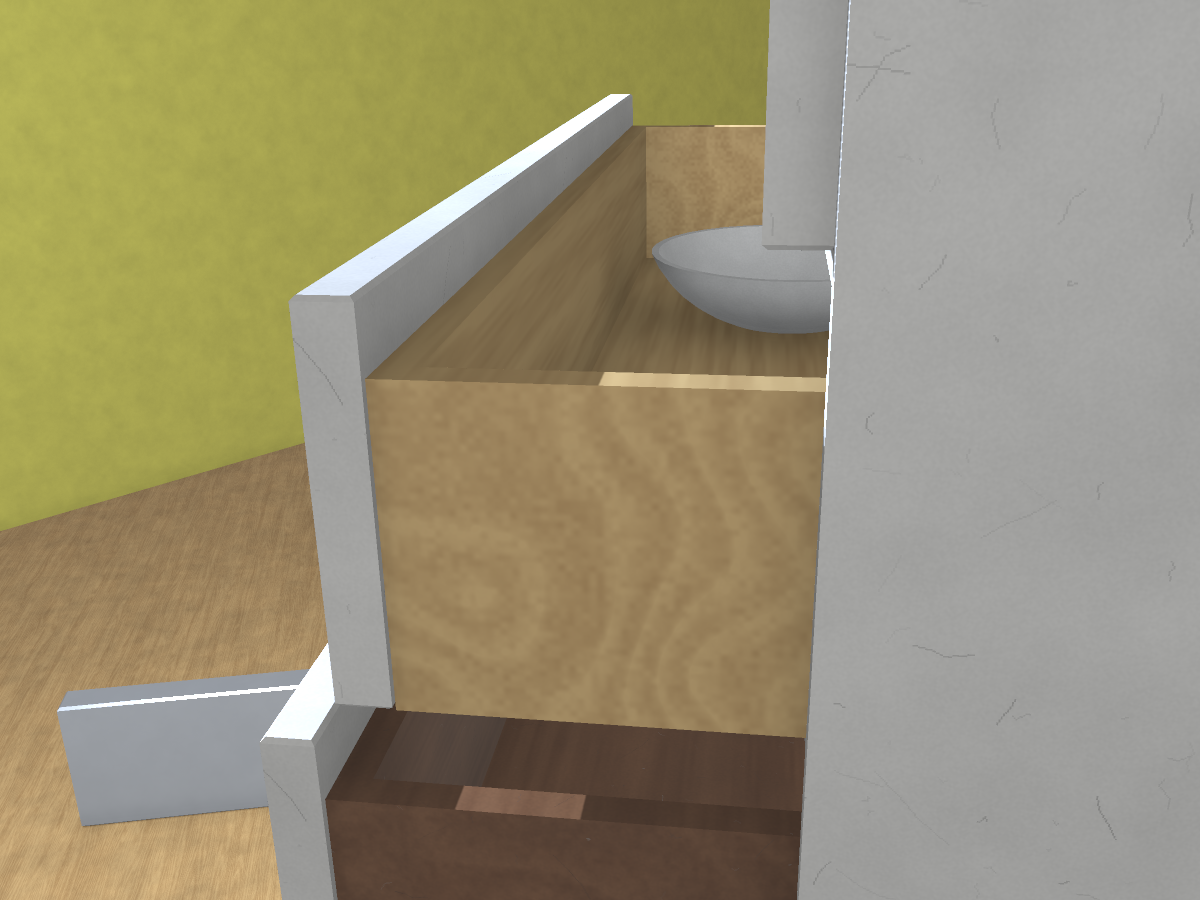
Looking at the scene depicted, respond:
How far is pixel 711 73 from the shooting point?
13.547 ft

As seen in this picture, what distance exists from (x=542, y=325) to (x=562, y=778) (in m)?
0.140

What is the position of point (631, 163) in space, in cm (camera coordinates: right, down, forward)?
(1.5, -13.3, 54.2)

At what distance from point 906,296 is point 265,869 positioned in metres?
1.749

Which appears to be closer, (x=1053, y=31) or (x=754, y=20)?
(x=1053, y=31)

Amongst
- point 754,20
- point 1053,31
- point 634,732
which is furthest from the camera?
point 754,20

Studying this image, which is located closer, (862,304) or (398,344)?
(862,304)

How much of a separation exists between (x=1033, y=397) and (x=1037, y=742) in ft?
0.213

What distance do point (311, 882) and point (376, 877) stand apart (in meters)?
0.014

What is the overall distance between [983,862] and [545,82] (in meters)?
3.631

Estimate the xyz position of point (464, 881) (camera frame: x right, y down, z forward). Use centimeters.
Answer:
(-2.9, 9.3, 25.2)

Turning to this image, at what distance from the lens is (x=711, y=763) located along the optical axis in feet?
1.209

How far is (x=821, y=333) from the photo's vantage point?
482 mm

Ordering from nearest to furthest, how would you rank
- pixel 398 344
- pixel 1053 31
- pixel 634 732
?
pixel 1053 31 < pixel 398 344 < pixel 634 732

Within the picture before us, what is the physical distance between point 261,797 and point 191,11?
1945 millimetres

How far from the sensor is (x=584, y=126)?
0.459 m

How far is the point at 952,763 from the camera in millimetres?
212

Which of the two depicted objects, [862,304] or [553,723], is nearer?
[862,304]

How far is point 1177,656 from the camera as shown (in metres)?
0.198

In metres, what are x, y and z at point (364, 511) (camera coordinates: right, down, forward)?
(-0.044, 0.012, 0.220)

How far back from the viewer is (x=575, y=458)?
0.696 feet

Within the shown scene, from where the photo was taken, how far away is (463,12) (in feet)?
11.027

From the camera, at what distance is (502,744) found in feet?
1.245
